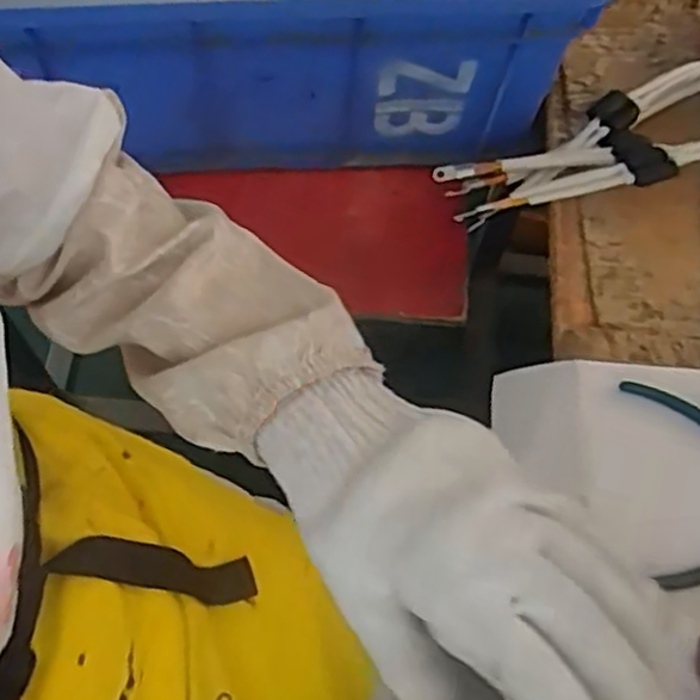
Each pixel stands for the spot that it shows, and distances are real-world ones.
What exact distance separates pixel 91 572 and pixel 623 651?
249 millimetres

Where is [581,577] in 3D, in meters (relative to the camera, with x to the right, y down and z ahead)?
(0.083, 0.081, 0.321)

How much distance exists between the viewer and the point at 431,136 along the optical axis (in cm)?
70.9

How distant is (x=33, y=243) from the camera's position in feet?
1.193

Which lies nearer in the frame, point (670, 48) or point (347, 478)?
point (347, 478)

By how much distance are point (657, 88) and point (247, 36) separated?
0.352 m

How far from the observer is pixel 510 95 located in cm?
67.2

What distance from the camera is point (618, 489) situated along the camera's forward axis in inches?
21.22

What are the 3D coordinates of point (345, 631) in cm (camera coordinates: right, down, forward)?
(-0.6, 17.9, 55.4)

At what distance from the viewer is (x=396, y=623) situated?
1.067 feet

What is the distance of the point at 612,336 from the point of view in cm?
61.4

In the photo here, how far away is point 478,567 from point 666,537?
27.0 centimetres

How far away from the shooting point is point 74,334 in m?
0.388

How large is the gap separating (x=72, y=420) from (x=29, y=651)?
148 millimetres

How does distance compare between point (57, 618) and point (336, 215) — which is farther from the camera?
point (336, 215)

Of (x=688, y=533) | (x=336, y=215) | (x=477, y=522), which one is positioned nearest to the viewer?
(x=477, y=522)

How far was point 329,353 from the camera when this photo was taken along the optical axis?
33.8cm

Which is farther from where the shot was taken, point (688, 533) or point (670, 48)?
point (670, 48)

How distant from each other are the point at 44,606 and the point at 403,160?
48.8cm

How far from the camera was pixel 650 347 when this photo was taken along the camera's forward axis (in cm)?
61.3

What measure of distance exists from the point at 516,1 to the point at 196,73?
0.243m

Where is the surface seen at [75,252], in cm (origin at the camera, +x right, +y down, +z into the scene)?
(-13.2, -4.7, 37.2)

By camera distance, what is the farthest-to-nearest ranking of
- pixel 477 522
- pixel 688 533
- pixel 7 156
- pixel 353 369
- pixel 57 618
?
pixel 688 533 > pixel 57 618 > pixel 353 369 > pixel 477 522 > pixel 7 156
